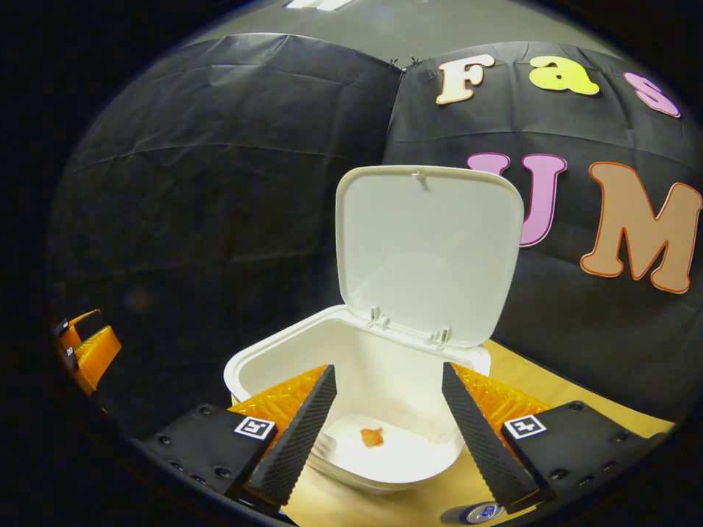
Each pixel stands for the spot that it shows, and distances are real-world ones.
Distance between the spot at pixel 220,329 and the spot at pixel 276,406 please
Answer:
approximately 31.4 inches
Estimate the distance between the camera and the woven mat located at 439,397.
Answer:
I can't see the woven mat here.
Point to a black cloth wall, then give the depth in inches.
Answer:
218,219, 26.8 inches
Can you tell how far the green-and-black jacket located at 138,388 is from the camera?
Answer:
I don't see any green-and-black jacket in this image.
From where the camera is, is the spot at pixel 237,126 the more distant one compared to the light wooden table located at 548,380?
Answer:
yes
What is the depth value of the spot at pixel 591,315?
Answer:
approximately 13.3 inches
